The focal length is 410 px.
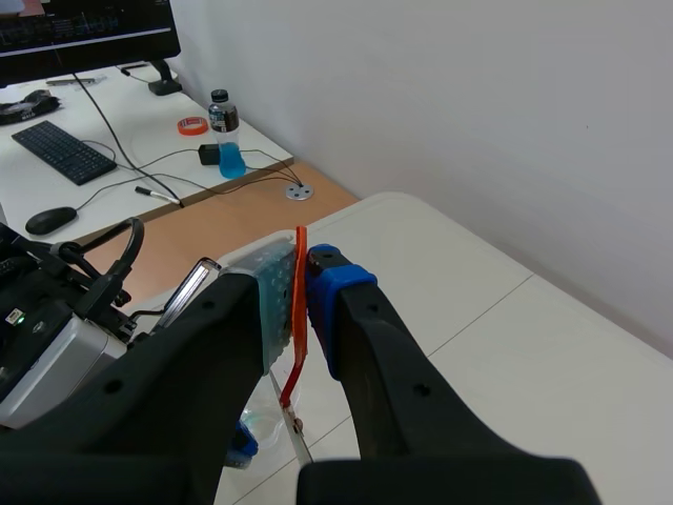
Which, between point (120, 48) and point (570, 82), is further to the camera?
point (120, 48)

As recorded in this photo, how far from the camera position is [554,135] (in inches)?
23.56

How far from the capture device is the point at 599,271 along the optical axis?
638 mm

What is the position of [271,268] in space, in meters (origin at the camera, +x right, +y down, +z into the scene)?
(-0.019, 0.005, 0.109)

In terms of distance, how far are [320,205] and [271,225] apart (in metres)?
0.136

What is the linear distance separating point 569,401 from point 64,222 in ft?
3.434

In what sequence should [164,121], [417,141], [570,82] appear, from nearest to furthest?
[570,82] → [417,141] → [164,121]

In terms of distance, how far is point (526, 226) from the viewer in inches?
27.81

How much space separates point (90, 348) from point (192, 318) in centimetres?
12.9

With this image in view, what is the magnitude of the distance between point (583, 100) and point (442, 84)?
238mm

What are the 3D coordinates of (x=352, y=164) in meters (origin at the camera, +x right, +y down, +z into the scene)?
(0.025, -0.209, 1.009)

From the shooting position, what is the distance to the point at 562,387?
0.444m

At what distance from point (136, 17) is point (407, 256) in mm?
1149

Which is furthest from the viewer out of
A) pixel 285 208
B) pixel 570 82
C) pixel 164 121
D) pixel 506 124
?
pixel 164 121

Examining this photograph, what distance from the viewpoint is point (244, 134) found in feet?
4.177

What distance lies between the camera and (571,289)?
0.695 m

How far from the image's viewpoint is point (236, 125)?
1025 mm

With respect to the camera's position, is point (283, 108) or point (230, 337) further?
point (283, 108)

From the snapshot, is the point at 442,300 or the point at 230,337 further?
the point at 442,300

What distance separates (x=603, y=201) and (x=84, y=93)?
65.98 inches

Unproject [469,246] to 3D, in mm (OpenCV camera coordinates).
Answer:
(187, -5, 605)

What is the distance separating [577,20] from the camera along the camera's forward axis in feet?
1.678

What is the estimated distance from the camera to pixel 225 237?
3.074 feet
